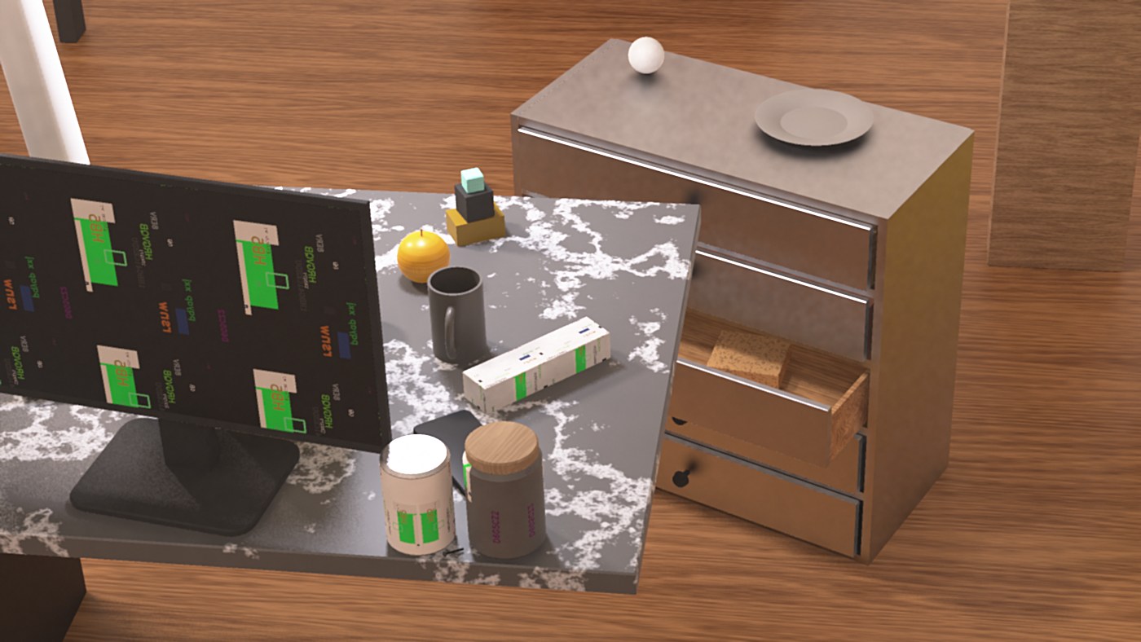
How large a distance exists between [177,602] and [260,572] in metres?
0.140

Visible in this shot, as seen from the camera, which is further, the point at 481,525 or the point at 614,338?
the point at 614,338

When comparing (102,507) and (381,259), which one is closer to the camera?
(102,507)

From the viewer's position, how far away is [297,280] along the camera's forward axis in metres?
2.267

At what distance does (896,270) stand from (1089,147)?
96.9 cm

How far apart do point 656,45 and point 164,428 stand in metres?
1.327

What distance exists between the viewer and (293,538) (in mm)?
2379

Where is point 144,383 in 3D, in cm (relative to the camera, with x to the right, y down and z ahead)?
(-46.1, 6.8, 240.7)

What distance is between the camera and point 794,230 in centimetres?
322.4

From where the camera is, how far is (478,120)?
15.591 ft

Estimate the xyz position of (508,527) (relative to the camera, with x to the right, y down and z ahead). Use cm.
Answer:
(-6.5, 21.5, 230.8)

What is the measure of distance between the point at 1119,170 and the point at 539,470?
6.828 feet

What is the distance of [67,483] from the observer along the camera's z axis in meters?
2.473

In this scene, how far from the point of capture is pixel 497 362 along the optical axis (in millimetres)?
2579

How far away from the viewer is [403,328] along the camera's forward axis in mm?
2712

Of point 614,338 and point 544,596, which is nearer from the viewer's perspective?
point 614,338

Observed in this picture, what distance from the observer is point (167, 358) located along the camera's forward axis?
2.378 meters
